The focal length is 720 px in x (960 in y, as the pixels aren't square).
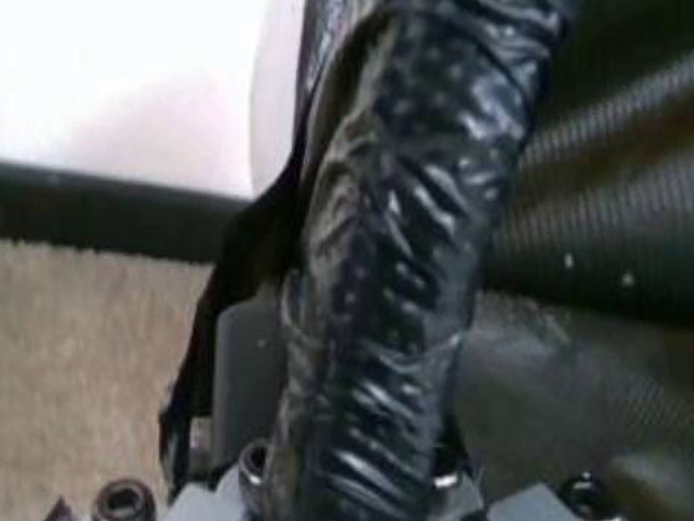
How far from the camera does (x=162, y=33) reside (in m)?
0.430

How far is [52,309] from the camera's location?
0.473 metres

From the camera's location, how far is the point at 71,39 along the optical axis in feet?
1.355

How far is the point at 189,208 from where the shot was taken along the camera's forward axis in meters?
0.520

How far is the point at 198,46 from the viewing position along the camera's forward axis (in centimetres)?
44.4

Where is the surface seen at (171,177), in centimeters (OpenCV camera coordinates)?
(-12.6, -4.4, 50.6)

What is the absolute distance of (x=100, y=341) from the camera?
0.479m

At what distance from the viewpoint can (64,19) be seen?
15.94 inches

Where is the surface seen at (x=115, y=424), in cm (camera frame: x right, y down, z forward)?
(-15.1, 8.1, 45.5)

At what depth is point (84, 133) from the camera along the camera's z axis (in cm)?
46.0

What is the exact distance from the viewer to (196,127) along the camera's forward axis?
0.483 meters
